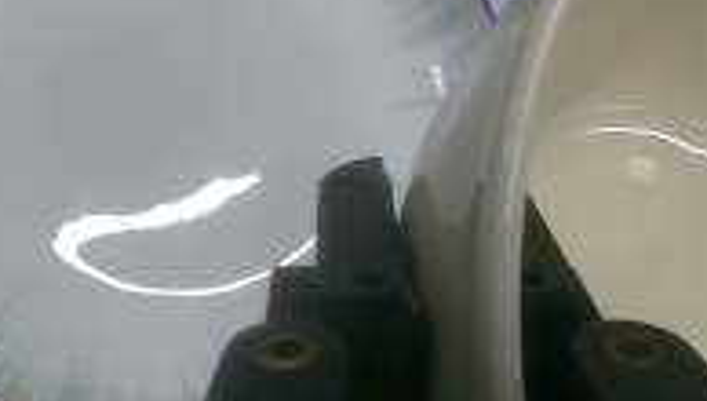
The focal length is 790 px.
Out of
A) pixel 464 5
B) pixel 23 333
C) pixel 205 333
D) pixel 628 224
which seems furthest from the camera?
pixel 464 5

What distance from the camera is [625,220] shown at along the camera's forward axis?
13.6 cm

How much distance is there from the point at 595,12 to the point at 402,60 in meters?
0.122

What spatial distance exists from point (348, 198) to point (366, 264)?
0.016 meters

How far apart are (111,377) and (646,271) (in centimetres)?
10.6

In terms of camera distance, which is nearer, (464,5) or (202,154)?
(202,154)

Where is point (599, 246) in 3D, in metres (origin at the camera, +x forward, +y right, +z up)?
(0.136, 0.042, -0.008)

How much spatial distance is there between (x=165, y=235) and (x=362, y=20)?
3.49 inches

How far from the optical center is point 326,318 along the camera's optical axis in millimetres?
76

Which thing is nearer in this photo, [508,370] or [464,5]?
[508,370]

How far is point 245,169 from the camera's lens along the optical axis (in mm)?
204

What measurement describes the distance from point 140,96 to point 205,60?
2.1 centimetres

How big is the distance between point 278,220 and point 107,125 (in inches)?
1.92

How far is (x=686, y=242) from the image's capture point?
0.136 metres

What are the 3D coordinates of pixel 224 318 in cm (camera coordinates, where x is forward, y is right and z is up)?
(18.6, -3.0, -2.8)

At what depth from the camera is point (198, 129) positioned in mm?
203

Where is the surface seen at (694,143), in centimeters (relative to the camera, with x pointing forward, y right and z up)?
(13.6, 5.8, 1.0)

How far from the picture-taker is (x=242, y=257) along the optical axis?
7.64 inches

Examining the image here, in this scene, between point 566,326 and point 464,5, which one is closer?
point 566,326

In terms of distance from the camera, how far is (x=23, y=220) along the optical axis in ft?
0.582

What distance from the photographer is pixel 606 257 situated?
0.447ft

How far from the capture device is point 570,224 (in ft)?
0.440

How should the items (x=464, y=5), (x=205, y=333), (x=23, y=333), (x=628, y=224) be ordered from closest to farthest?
(x=628, y=224), (x=23, y=333), (x=205, y=333), (x=464, y=5)
